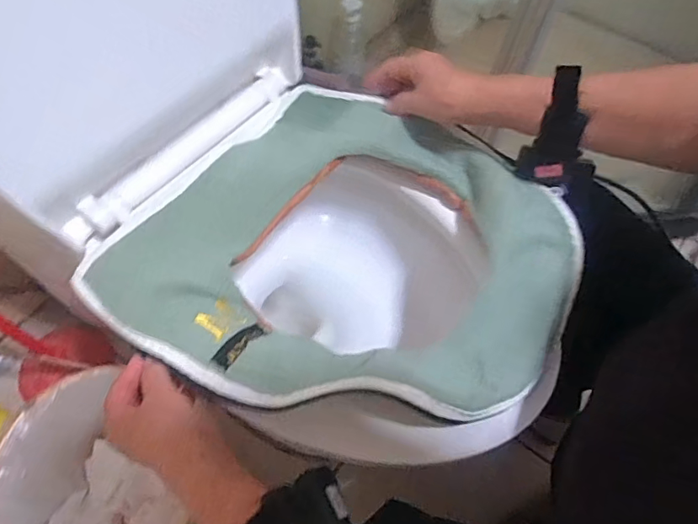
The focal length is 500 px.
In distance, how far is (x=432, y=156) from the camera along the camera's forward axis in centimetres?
51.6

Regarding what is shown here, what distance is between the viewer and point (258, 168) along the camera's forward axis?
495 millimetres

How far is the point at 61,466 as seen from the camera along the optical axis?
23.61 inches

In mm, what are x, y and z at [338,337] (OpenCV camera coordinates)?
(-14, 106, 698)

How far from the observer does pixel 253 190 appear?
1.615 ft

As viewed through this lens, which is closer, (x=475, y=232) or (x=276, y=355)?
(x=276, y=355)

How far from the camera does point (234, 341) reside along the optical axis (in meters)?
0.426

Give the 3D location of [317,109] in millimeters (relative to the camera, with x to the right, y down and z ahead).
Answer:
(-36, -172, 561)

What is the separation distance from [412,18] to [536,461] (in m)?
0.993

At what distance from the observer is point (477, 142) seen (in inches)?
20.83

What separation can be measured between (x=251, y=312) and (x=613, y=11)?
1.246m

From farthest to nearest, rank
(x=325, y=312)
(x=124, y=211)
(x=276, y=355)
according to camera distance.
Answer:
(x=325, y=312) > (x=124, y=211) > (x=276, y=355)

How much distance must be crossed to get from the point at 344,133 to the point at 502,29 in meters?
0.923

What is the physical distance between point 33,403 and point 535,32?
51.53 inches

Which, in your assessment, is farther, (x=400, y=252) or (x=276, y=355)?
(x=400, y=252)

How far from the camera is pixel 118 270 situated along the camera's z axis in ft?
1.432

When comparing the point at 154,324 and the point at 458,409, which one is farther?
the point at 154,324

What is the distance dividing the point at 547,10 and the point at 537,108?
983 millimetres

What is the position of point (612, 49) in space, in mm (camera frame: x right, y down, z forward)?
(675, -544, 1275)

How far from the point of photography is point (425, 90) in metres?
0.475

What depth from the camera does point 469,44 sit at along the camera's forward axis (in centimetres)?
126.1

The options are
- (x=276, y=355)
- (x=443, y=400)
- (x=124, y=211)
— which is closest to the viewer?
(x=443, y=400)

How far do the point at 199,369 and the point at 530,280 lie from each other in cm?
29.7
